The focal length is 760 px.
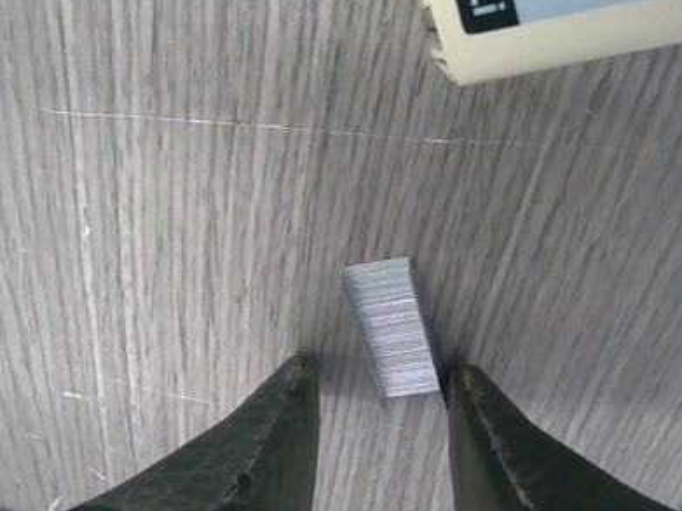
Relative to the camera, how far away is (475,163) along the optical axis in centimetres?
11.9

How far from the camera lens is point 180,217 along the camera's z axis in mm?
131

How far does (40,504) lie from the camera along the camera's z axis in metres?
0.184

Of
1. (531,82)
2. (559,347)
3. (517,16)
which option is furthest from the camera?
(559,347)

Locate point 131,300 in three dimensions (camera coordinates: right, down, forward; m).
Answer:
(-0.039, 0.009, 0.143)

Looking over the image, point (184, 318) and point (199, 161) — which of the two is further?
point (184, 318)

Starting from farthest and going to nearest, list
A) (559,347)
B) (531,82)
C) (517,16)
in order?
(559,347), (531,82), (517,16)

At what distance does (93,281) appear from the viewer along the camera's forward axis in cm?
14.1

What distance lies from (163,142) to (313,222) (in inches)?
1.07

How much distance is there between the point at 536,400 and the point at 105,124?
0.310ft

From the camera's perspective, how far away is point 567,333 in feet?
0.453

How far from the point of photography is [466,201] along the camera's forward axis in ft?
0.407

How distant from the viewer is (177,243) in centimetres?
13.5

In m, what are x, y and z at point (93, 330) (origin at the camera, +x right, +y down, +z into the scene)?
(-0.047, 0.015, 0.148)

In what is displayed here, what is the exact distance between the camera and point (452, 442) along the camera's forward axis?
13.4 cm

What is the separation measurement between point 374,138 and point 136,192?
4.1cm

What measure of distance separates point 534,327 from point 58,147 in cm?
8.8

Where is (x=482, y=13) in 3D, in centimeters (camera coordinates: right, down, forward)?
(1.4, -2.3, 7.3)

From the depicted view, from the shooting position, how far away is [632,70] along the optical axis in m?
0.108

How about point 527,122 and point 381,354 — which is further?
point 381,354

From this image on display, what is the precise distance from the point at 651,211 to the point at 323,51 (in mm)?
59
